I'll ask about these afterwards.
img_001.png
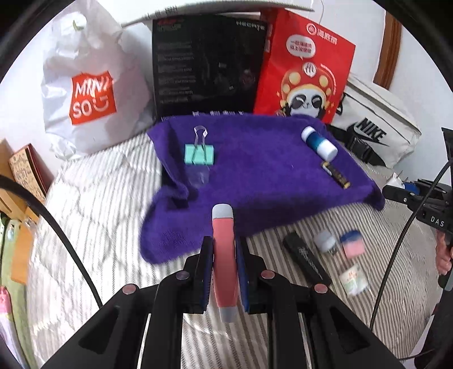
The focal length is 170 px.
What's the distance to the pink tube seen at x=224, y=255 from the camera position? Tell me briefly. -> I'd say 0.11 metres.
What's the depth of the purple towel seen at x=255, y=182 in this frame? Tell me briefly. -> The purple towel seen at x=255, y=182 sits about 0.24 metres away.
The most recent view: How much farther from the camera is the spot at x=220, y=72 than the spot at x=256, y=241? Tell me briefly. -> The spot at x=220, y=72 sits 0.08 metres further back.
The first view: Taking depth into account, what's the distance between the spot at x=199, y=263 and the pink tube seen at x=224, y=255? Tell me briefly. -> Just about 0.03 metres.
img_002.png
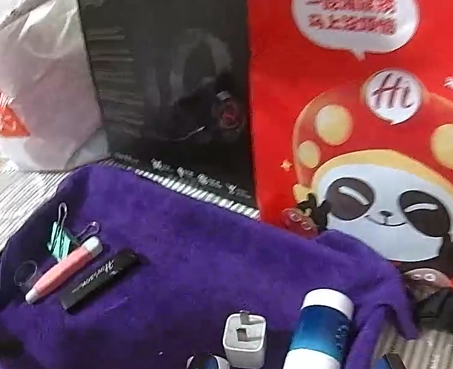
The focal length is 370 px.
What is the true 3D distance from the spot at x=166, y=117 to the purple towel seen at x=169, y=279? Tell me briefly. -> Best guess: 0.15 metres.
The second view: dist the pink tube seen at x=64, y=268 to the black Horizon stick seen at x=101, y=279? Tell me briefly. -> Approximately 0.05 metres.
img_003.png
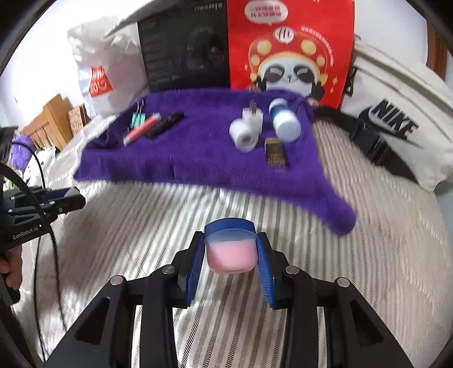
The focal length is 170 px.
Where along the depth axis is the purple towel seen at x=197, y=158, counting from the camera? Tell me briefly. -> The camera is 0.16 metres from the purple towel seen at x=197, y=158.
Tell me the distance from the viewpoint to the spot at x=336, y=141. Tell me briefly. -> About 0.24 metres from the camera.
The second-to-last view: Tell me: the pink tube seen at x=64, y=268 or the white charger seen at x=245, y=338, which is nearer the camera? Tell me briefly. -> It's the white charger.
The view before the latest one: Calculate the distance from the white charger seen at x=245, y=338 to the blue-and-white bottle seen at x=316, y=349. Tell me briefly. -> Just about 0.05 metres.
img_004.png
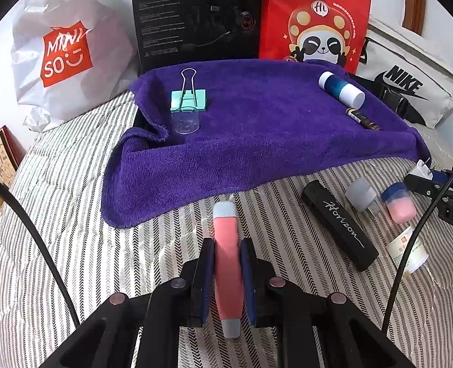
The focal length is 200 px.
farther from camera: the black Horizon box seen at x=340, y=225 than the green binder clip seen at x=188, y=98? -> nope
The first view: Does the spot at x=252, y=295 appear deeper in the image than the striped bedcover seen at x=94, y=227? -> nope
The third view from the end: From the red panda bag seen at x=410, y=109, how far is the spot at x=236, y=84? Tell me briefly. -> Just about 0.14 metres.
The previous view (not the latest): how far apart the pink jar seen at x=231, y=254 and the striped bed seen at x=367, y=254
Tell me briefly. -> Somewhere around 0.14 metres.
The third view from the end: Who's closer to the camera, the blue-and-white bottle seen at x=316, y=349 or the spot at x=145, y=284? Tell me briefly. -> The blue-and-white bottle seen at x=316, y=349 is nearer the lens.
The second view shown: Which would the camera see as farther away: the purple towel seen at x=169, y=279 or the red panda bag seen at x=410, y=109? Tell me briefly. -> That's the purple towel.
